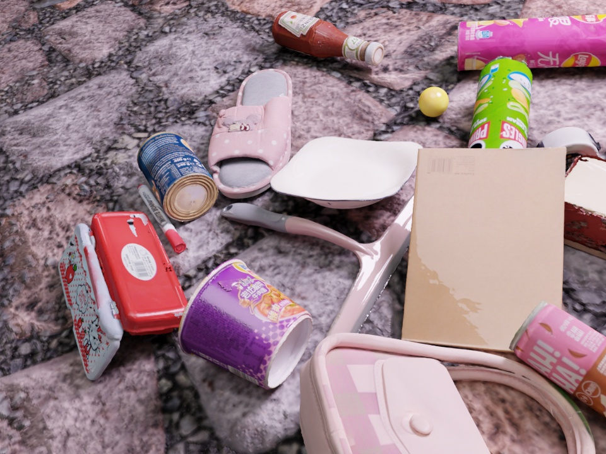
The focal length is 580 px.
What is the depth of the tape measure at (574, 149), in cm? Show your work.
Edge pixels: (560, 127), (598, 157)
Physical size across the line of sight: about 5.4 cm
Apparent size = sqrt((598 - 560)^2 + (157 - 127)^2) = 48 px
Depth = focal length * physical size / apparent size = 580 * 5.4 / 48 = 65.2 cm
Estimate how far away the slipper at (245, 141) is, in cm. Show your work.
Edge pixels: (254, 72), (251, 197)
Physical size across the line of sight: about 17.9 cm
Apparent size = sqrt((254 - 251)^2 + (197 - 72)^2) = 125 px
Depth = focal length * physical size / apparent size = 580 * 17.9 / 125 = 83.1 cm
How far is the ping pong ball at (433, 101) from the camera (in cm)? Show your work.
Edge pixels: (433, 86), (433, 117)
Physical size across the line of sight: about 4.3 cm
Apparent size = 117 - 86 = 31 px
Depth = focal length * physical size / apparent size = 580 * 4.3 / 31 = 80.5 cm
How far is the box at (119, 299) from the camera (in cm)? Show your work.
Edge pixels: (140, 212), (91, 379)
Physical size across the line of sight: about 20.8 cm
Apparent size = sqrt((140 - 91)^2 + (379 - 212)^2) = 174 px
Depth = focal length * physical size / apparent size = 580 * 20.8 / 174 = 69.3 cm
